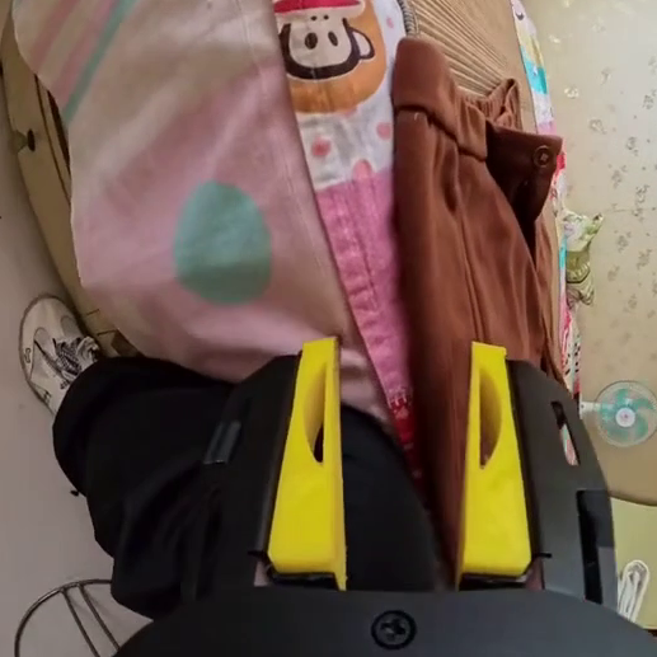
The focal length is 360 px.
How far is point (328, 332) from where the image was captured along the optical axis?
0.717 feet

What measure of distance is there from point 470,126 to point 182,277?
0.27 metres

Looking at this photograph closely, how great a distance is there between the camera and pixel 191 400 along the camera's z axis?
26.3cm

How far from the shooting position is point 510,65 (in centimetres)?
63.2

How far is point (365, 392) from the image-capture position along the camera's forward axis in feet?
0.77

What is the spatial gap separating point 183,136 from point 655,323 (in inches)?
94.14

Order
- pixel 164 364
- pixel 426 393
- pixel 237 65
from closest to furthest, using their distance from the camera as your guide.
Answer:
pixel 237 65 → pixel 426 393 → pixel 164 364

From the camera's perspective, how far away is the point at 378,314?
215mm

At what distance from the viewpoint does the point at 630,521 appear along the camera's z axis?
6.217ft

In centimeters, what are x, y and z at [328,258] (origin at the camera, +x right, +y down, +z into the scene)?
(-0.1, -3.8, 19.5)

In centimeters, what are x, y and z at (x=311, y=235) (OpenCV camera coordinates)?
(-1.0, -4.9, 19.0)

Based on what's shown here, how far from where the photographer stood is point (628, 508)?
1.99 metres

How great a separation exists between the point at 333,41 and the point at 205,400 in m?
0.24

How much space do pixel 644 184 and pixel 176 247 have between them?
2.11m

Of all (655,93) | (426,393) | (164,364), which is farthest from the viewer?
(655,93)

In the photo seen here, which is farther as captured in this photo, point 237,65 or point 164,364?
point 164,364

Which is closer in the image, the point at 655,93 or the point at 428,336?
the point at 428,336

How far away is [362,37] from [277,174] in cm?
9.2

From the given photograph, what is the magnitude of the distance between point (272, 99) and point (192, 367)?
22.6 centimetres

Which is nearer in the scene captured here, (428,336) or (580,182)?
(428,336)

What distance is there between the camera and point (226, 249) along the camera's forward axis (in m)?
0.22

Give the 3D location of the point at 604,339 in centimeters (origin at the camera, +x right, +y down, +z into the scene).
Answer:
(167.9, 5.2, 177.7)

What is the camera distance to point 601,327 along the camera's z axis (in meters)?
1.76
